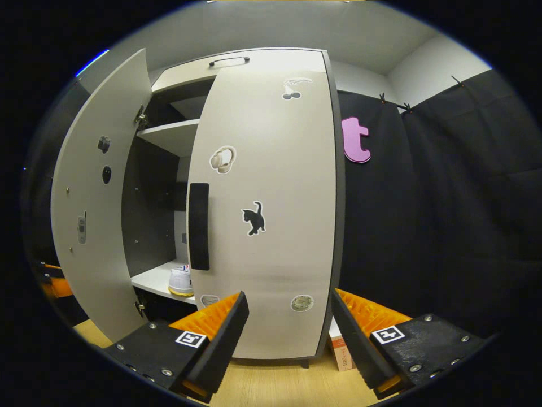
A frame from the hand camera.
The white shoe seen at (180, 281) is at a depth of 35.6 cm.
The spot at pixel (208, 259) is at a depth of 23.3 cm.
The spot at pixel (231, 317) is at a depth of 9.6 cm.
